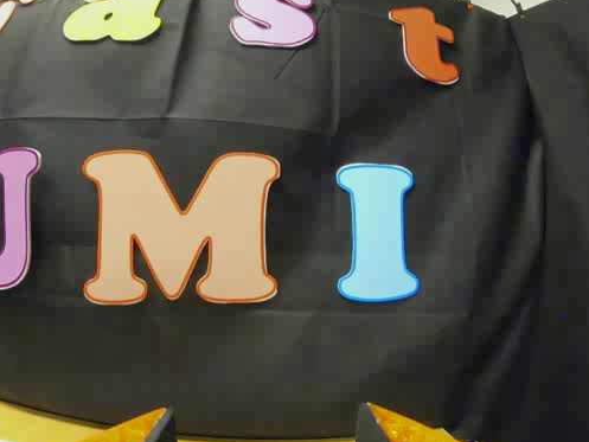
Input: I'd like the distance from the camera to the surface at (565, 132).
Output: 79 cm from the camera.
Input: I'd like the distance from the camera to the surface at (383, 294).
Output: 71 cm from the camera.
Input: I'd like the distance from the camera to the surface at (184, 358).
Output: 63 cm from the camera.
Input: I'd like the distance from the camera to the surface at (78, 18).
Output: 67 cm from the camera.
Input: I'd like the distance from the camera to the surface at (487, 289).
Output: 76 cm from the camera.
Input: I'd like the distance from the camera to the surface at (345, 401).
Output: 67 cm from the camera.
